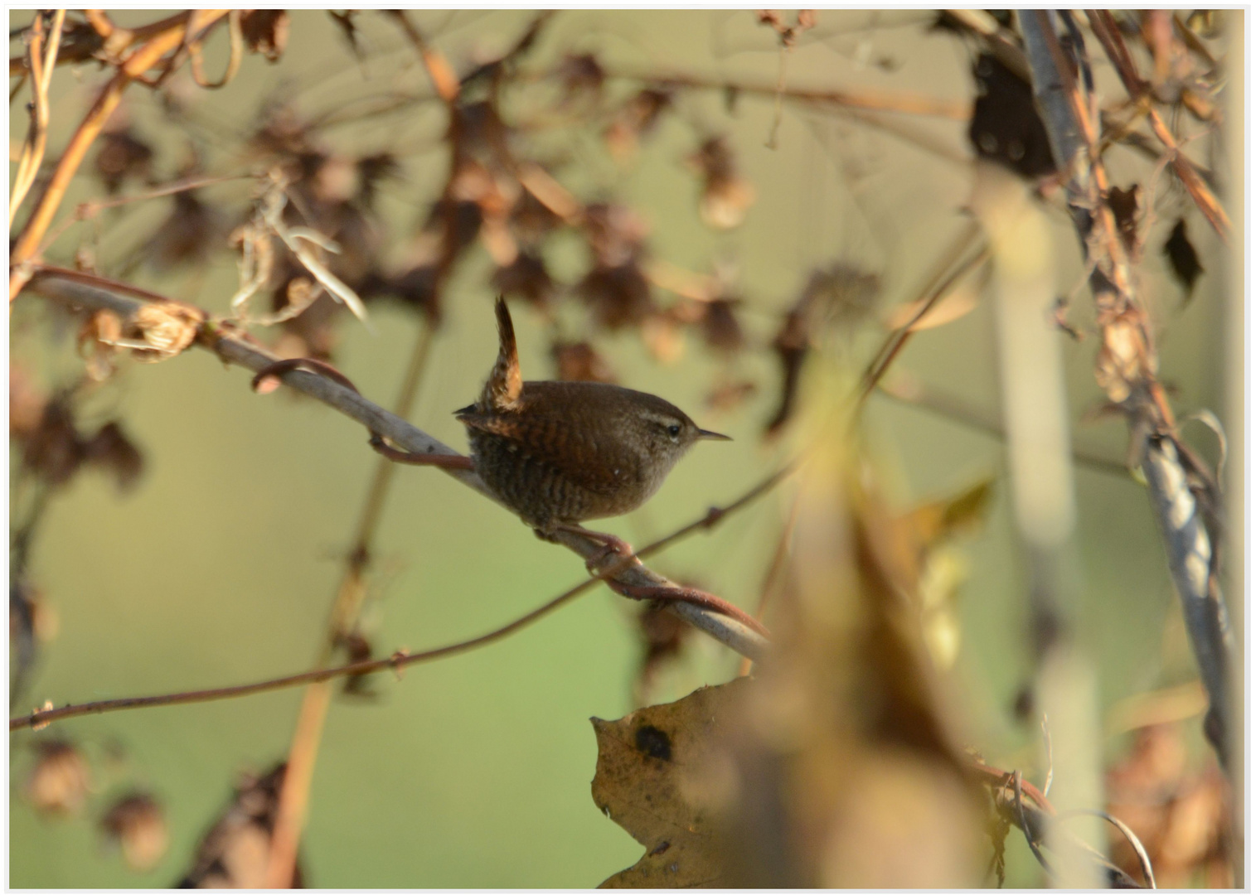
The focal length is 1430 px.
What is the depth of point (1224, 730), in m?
0.30
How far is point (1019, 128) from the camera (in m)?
0.44
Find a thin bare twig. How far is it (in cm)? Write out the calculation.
Pixel: (400, 655)
Opposite edges: (9, 723), (782, 475)
Apparent span = sqrt((782 - 9)^2 + (723 - 475)^2) = 812 px
Actual span ≈ 20.7 cm
Depth = focal length * actual span / apparent span = 1430 * 20.7 / 812 = 36.5 cm
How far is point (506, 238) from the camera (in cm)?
55.0
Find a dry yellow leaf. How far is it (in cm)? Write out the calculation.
Pixel: (663, 786)
Opposite edges: (658, 887), (668, 703)
Apparent span = sqrt((668 - 658)^2 + (887 - 703)^2) = 184 px
Actual span ≈ 4.4 cm
Depth = focal length * actual span / apparent span = 1430 * 4.4 / 184 = 34.2 cm
